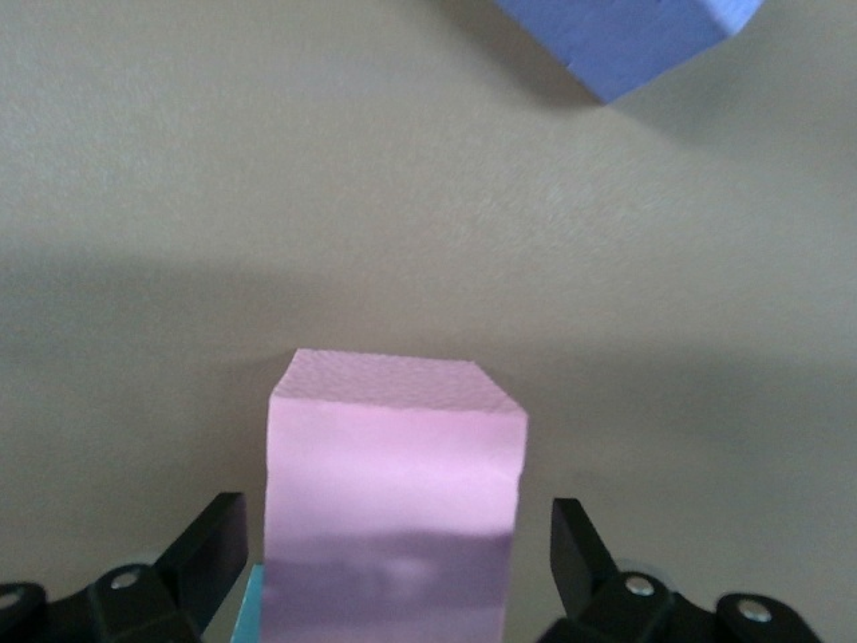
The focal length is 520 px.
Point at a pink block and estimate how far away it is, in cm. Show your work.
Position in the image: (397, 452)
Edges: (267, 495), (516, 504)
Size in pixels = √((516 − 267)² + (504 − 495)²) = 249 px
Physical size ≈ 5.3 cm
Distance = focal length × physical size ÷ size in pixels = 520 × 5.3 ÷ 249 = 11.1 cm
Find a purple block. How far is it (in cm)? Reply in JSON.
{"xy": [617, 46], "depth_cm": 14.3}
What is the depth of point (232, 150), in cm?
15.7
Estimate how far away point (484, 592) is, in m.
0.116
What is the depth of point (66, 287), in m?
0.155
